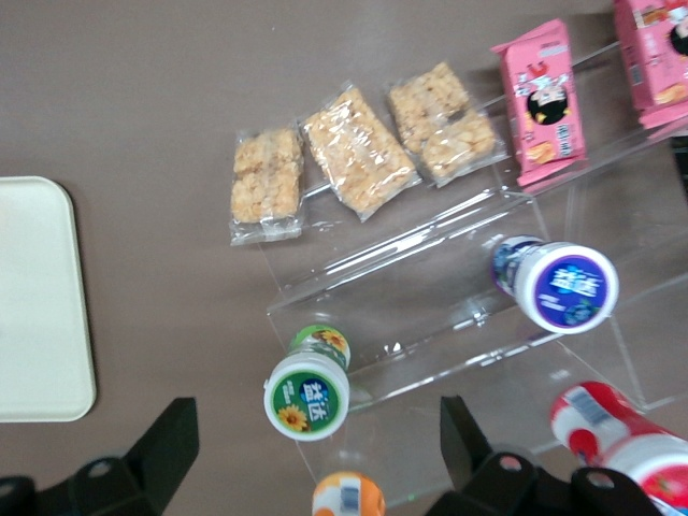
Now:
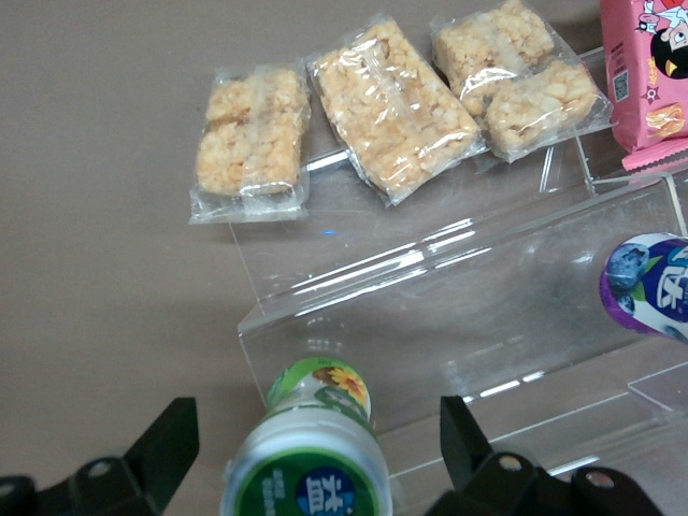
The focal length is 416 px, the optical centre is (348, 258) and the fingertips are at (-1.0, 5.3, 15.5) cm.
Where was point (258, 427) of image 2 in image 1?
[280, 362]
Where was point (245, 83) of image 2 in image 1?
[258, 142]
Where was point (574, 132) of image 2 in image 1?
[482, 163]
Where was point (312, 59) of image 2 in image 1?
[302, 120]
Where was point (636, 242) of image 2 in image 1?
[508, 242]
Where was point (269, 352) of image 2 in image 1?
[287, 323]
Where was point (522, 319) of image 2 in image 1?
[448, 292]
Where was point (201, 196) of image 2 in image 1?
[236, 226]
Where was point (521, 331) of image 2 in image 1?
[448, 299]
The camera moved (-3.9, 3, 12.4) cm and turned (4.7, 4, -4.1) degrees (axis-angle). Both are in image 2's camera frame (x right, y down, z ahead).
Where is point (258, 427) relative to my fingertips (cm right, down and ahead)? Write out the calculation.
Match in image 1: (280, 362)
Lens distortion: small
Without the rotation = (280, 362) rotated by (-4.7, -4, 4.1) degrees = (239, 394)
Disparity in y = 394 - 427 = -33 px
Pixels from centre = 394 - 258 = 136 px
Depth = (focal length · move down - pixels from centre · move ahead) / disparity = (416 · 3 - 136 · 12.4) / (-33) = (1248 - 1686.4) / (-33) = -438.4 / (-33) = 13.3 cm
Right of the camera = (x - centre x) · depth / focal length = (258 - 348) · 13.3 / 416 = -2.9 cm
Down from the camera = (y - centre y) · depth / focal length = (427 - 258) · 13.3 / 416 = 5.4 cm
From the fingertips = (right, down, depth) - fingertips = (-2.9, 5.4, 13.3) - (-1.0, 5.3, 15.5) = (-1.9, 0.1, -2.2) cm
Would closing now pinch that exact spot? yes
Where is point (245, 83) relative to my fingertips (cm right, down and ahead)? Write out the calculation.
Match in image 1: (258, 142)
Lens distortion: small
Without the rotation = (258, 142) rotated by (-4.7, -4, 4.1) degrees = (237, 169)
Disparity in y = 169 - 83 = 86 px
Pixels from centre = 169 - 258 = -89 px
Depth = (focal length · move down - pixels from centre · move ahead) / disparity = (416 · 3 - (-89) · 12.4) / 86 = (1248 - (-1103.6)) / 86 = 2351.6 / 86 = 27.3 cm
Right of the camera = (x - centre x) · depth / focal length = (245 - 348) · 27.3 / 416 = -6.8 cm
Down from the camera = (y - centre y) · depth / focal length = (83 - 258) · 27.3 / 416 = -11.5 cm
From the fingertips = (right, down, depth) - fingertips = (-6.8, -11.5, 27.3) - (-1.0, 5.3, 15.5) = (-5.8, -16.8, 11.8) cm
Would closing now pinch that exact spot? no
